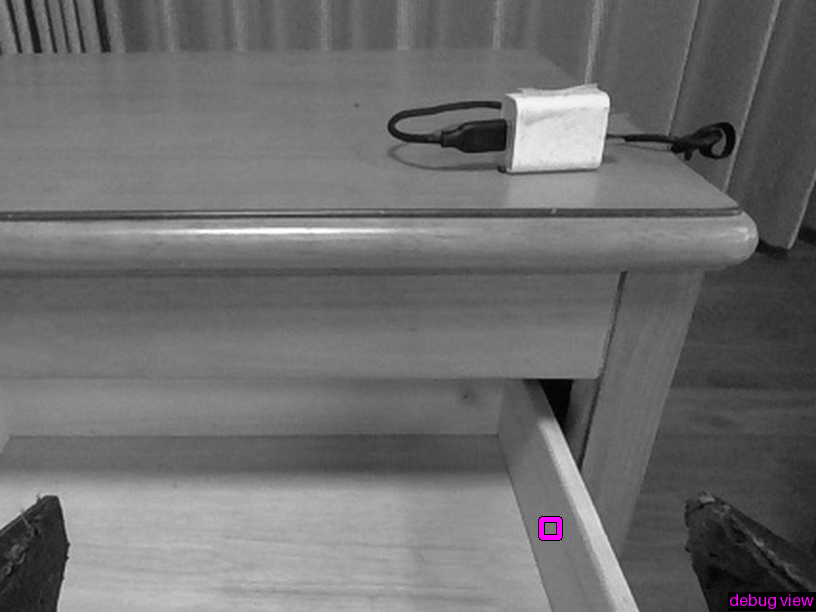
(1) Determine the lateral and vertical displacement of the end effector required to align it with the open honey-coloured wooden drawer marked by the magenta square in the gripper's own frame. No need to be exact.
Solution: right 5in; down 8in
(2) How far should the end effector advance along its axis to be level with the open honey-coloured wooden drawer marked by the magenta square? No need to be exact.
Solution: 9in
